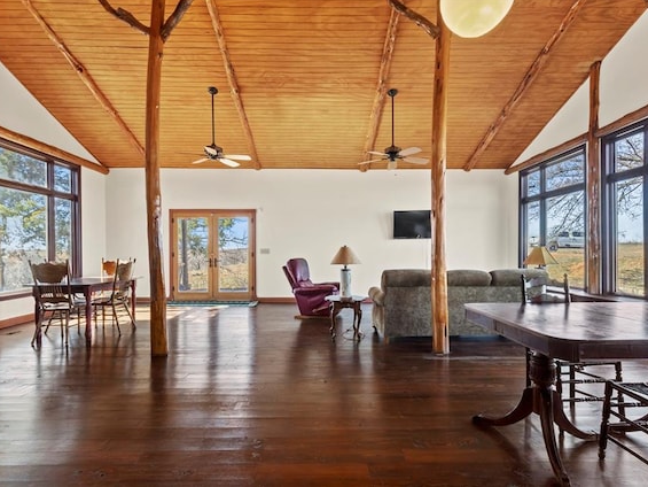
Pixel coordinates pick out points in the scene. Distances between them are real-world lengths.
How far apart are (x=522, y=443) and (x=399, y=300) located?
228 cm

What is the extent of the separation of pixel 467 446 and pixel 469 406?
58 centimetres

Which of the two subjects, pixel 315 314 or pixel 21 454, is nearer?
pixel 21 454

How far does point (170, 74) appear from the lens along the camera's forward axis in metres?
5.49

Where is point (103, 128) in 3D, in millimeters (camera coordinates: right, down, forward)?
(-4265, -2229, 6705)

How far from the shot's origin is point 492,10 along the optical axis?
2.39 m

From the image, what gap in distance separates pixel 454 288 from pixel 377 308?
1017 mm

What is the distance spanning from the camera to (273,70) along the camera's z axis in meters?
5.52

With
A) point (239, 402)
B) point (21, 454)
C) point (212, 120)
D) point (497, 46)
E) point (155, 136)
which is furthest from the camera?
point (212, 120)

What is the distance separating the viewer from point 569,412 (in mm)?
2608

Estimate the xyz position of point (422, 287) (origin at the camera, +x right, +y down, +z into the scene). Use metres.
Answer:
(1.23, 0.55, 4.37)

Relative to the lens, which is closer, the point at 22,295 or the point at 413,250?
the point at 22,295

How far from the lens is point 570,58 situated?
5.29 meters

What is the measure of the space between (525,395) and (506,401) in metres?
0.54

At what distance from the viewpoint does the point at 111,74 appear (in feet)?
18.1

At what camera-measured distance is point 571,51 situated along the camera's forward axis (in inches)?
204

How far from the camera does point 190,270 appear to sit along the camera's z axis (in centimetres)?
808

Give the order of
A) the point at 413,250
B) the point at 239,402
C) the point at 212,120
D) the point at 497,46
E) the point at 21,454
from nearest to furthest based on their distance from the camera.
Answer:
the point at 21,454 → the point at 239,402 → the point at 497,46 → the point at 212,120 → the point at 413,250

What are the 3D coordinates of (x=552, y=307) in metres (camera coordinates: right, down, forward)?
(1.61, 0.45, 2.48)

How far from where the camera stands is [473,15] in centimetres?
242

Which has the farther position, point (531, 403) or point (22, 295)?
point (22, 295)

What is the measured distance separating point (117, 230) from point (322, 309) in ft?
17.6

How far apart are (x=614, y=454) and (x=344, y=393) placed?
1.73 metres
